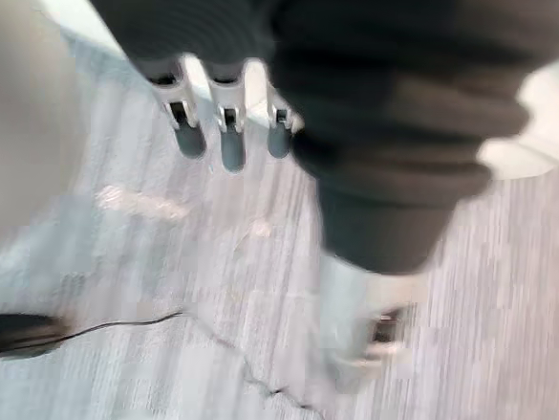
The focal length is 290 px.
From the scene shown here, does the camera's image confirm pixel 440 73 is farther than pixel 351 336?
No

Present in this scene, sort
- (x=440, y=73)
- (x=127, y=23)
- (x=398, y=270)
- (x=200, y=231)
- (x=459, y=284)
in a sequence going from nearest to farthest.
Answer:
(x=127, y=23) → (x=440, y=73) → (x=398, y=270) → (x=200, y=231) → (x=459, y=284)

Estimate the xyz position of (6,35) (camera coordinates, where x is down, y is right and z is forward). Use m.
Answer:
(-0.114, -0.179, 0.190)

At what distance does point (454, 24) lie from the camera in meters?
0.100

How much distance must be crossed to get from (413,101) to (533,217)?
1.177m

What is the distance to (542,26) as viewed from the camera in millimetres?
105

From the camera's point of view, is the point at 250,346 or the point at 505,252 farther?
the point at 505,252

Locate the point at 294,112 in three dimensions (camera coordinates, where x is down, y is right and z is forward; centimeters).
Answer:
(-4.6, 0.7, 13.6)

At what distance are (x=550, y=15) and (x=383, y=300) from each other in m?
0.183

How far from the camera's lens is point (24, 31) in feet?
0.667

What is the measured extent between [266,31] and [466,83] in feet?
0.277

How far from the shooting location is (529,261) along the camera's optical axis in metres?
0.978

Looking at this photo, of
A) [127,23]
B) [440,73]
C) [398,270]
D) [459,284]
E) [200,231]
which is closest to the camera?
[127,23]

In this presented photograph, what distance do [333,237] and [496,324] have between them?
1.062 metres

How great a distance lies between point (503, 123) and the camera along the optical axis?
137 mm

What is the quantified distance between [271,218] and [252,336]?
29.0 centimetres

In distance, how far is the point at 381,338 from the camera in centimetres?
25.0

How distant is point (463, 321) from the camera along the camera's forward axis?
887 mm

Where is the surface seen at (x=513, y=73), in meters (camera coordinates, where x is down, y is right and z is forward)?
(-0.056, 0.097, 0.120)

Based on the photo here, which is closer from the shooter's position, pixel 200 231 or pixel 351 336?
pixel 351 336

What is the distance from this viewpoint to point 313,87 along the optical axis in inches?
4.62

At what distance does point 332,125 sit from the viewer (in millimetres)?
134

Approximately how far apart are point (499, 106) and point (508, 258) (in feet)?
3.505
